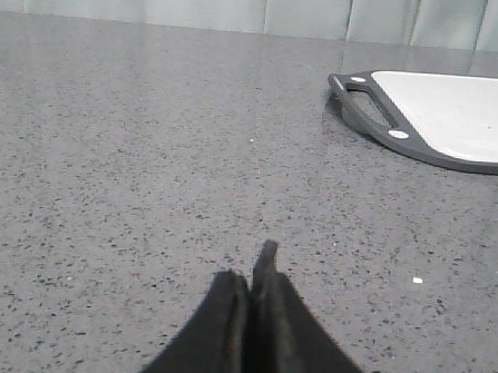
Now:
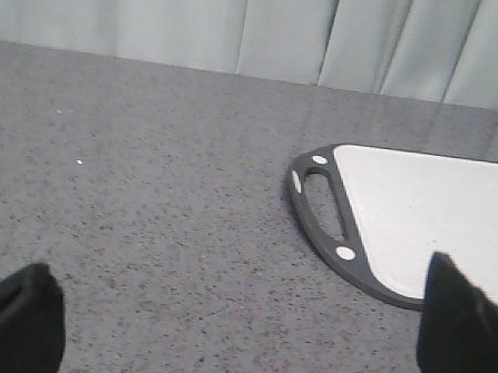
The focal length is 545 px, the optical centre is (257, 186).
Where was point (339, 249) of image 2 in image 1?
[391, 132]
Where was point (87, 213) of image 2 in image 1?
[132, 113]
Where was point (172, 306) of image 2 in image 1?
[226, 170]
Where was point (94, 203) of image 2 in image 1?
[137, 108]
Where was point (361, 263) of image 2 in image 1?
[416, 140]
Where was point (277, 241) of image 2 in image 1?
[326, 131]
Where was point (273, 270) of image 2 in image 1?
[326, 148]
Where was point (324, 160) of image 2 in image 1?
[363, 80]
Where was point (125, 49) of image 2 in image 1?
[154, 18]
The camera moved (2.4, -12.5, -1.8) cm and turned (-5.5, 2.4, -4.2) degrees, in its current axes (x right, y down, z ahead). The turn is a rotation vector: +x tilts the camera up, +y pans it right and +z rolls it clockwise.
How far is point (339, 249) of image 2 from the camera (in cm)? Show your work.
Match in image 1: (391, 132)
Lens distortion: small
Without the rotation = (391, 132) rotated by (5.5, -2.4, 4.2) degrees = (374, 89)
Disparity in y = 89 - 249 = -160 px
Pixels from centre = 89 - 186 = -97 px
Depth = (focal length · move down - pixels from centre · move ahead) / disparity = (545 · (-12.5) - (-97) · (-1.8)) / (-160) = (-6812.5 - 174.6) / (-160) = -6987.1 / (-160) = 43.7 cm
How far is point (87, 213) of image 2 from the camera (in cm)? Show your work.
Match in image 1: (132, 113)
Lens distortion: small
Without the rotation = (132, 113) rotated by (5.5, -2.4, 4.2) degrees = (113, 48)
Disparity in y = 48 - 213 = -165 px
Pixels from centre = 48 - 186 = -138 px
Depth = (focal length · move down - pixels from centre · move ahead) / disparity = (545 · (-12.5) - (-138) · (-1.8)) / (-165) = (-6812.5 - 248.4) / (-165) = -7060.9 / (-165) = 42.8 cm
